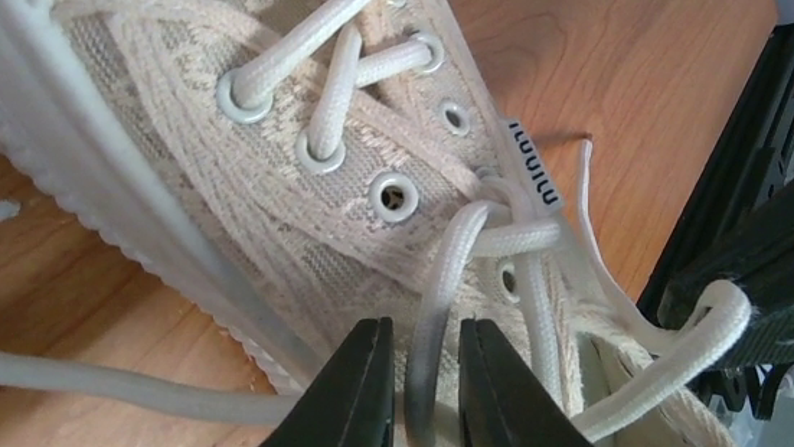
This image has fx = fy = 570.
How far is it from the fingertips to the shoe at pixel [219, 56]?
Options: 6.0 cm | 3.2 cm | 10.9 cm | 1.8 cm

6.0 cm

